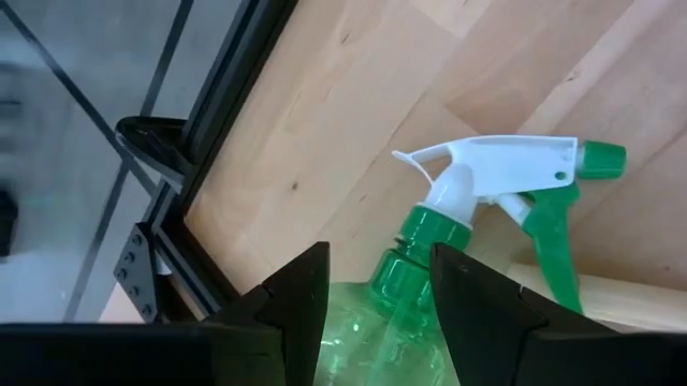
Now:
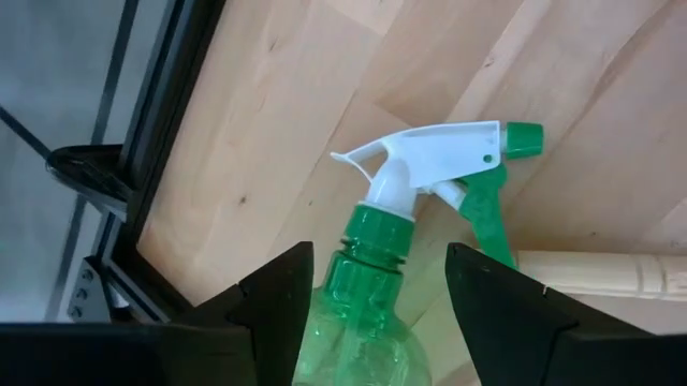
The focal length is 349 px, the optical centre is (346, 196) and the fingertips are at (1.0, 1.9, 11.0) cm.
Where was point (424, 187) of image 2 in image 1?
[487, 196]
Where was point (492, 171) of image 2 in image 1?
[563, 188]
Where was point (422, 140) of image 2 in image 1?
[491, 149]
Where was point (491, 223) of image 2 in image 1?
[555, 242]
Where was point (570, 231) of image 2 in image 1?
[640, 262]
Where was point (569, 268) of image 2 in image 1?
[633, 299]
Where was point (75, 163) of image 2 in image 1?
[141, 133]
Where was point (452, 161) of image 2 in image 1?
[521, 173]
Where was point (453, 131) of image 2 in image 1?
[525, 143]
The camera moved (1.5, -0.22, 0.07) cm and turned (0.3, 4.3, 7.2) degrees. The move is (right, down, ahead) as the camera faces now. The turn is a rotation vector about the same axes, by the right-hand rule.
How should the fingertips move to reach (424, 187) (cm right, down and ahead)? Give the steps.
Match in image 1: (487, 196)
Lens distortion: small
Corrected for the turn = (487, 196) rotated by (-0.3, -4.3, -7.2) degrees = (456, 182)
Parallax in x = 456 - 424 = 32 px
Pixels from centre = 456 - 346 = 110 px
Depth = (focal length * move right - pixels from centre * move ahead) / parallax = (349 * 1.5 - 110 * 0.07) / 32 = (523.5 - 7.7) / 32 = 515.8 / 32 = 16.1 cm
Right of the camera = (x - centre x) * depth / focal length = (424 - 346) * 16.1 / 349 = 3.6 cm
Down from the camera = (y - centre y) * depth / focal length = (187 - 196) * 16.1 / 349 = -0.4 cm
Offset = (right, down, depth) - fingertips = (3.6, -0.4, 16.1) - (1.0, 1.9, 11.0) = (2.6, -2.3, 5.1) cm
Is that point where the fingertips would close? no
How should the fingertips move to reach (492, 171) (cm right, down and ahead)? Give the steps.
Match in image 1: (563, 188)
Lens distortion: small
Corrected for the turn = (563, 188) rotated by (-0.3, -4.3, -7.2) degrees = (526, 166)
Parallax in x = 526 - 492 = 34 px
Pixels from centre = 526 - 346 = 180 px
Depth = (focal length * move right - pixels from centre * move ahead) / parallax = (349 * 1.5 - 180 * 0.07) / 34 = (523.5 - 12.6) / 34 = 510.9 / 34 = 15.0 cm
Right of the camera = (x - centre x) * depth / focal length = (492 - 346) * 15.0 / 349 = 6.3 cm
Down from the camera = (y - centre y) * depth / focal length = (171 - 196) * 15.0 / 349 = -1.1 cm
Offset = (right, down, depth) - fingertips = (6.3, -1.1, 15.0) - (1.0, 1.9, 11.0) = (5.3, -3.0, 4.0) cm
Is that point where the fingertips would close? no
